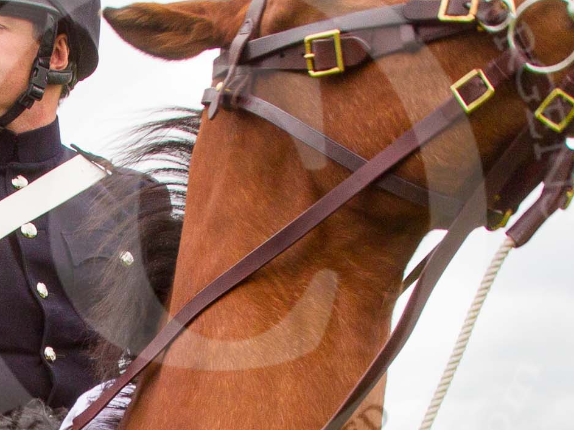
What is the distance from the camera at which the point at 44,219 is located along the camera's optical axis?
12.2 feet

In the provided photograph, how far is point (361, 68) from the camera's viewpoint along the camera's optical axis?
246 centimetres

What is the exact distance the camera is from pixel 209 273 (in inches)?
101

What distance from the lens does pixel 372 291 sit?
97.7 inches

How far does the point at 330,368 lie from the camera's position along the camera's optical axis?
237cm

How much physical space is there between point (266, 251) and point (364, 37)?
0.61m

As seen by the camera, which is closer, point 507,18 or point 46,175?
point 507,18

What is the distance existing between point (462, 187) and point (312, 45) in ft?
1.75

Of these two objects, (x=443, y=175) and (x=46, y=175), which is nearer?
(x=443, y=175)

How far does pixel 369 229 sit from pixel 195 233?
528 mm

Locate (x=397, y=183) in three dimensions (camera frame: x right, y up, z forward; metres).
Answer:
(0.27, 0.08, 2.39)

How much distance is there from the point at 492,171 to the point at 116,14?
3.99 feet

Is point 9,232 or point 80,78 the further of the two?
point 80,78

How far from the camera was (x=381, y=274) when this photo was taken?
2.50m

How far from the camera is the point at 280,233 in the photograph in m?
2.41

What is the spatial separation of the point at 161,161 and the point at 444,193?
52.4 inches

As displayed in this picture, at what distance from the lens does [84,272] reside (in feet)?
11.9

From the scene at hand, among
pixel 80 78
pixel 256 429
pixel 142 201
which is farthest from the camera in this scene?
pixel 80 78

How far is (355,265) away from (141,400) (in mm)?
717

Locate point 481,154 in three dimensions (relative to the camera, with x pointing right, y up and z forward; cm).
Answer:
(49, 15, 242)

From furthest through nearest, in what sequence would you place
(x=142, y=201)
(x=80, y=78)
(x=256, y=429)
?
(x=80, y=78)
(x=142, y=201)
(x=256, y=429)

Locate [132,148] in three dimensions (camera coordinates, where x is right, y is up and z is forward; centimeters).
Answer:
(-58, 25, 350)

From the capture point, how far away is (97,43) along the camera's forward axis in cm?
440
